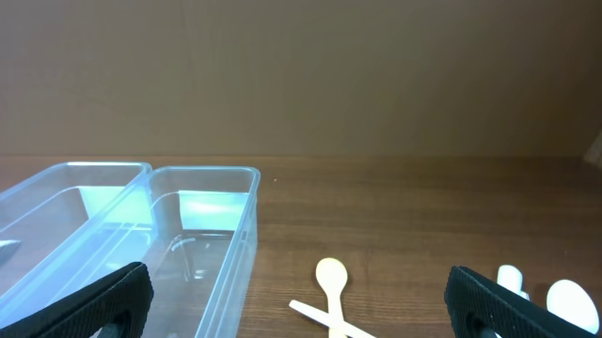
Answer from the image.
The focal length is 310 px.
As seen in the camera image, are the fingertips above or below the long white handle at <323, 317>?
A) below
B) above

B) above

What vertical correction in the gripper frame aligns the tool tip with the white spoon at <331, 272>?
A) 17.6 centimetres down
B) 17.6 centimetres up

A) 17.6 centimetres down

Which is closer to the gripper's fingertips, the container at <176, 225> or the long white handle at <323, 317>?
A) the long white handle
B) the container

A) the long white handle

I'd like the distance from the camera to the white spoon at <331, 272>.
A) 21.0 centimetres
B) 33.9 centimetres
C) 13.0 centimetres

B) 33.9 centimetres

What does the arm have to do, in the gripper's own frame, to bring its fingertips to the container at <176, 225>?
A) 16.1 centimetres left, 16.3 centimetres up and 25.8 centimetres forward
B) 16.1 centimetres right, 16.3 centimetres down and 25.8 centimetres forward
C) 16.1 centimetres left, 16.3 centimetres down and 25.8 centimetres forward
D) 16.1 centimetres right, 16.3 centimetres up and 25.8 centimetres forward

C) 16.1 centimetres left, 16.3 centimetres down and 25.8 centimetres forward

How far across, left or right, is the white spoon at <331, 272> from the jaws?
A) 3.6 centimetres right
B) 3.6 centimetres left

A) 3.6 centimetres right

